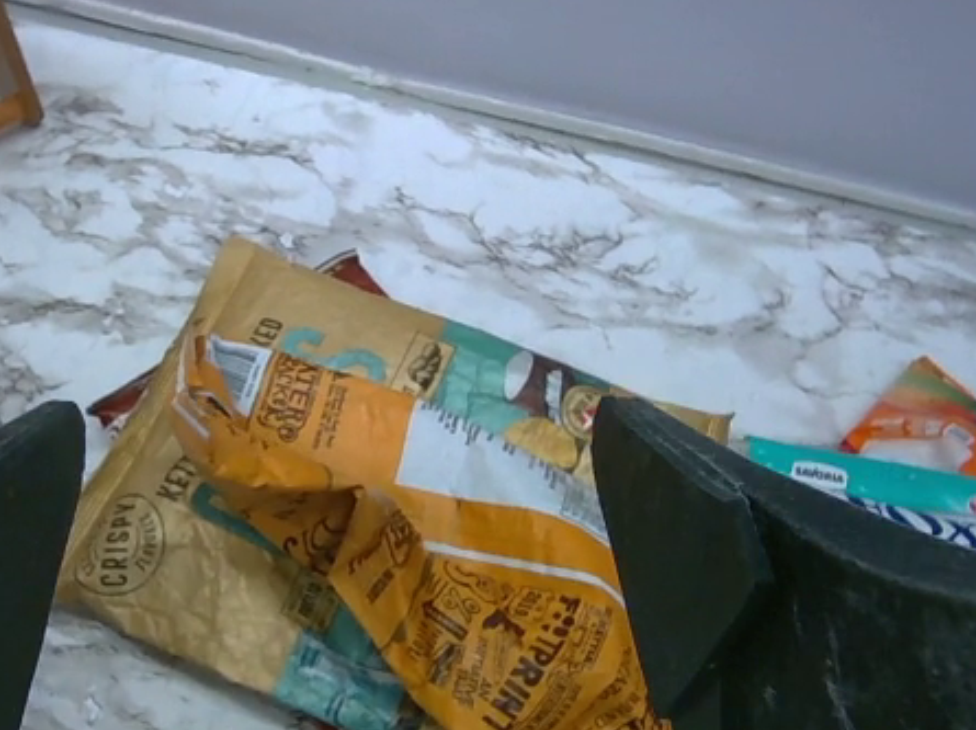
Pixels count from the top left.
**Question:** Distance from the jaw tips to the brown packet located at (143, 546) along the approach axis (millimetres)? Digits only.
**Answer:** 81

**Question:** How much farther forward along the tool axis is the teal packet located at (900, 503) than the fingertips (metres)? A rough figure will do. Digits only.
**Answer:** 0.08

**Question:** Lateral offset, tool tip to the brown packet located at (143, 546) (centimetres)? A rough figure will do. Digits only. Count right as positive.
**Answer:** -9

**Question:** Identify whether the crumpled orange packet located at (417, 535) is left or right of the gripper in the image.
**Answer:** right

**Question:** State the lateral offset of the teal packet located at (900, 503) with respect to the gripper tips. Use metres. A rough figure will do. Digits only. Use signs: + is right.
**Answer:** 0.23

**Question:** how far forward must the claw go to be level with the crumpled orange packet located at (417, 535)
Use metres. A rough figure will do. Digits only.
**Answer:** 0.07

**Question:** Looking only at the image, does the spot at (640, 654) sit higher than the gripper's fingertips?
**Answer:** no

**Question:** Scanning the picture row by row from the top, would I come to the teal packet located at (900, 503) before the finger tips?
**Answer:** no

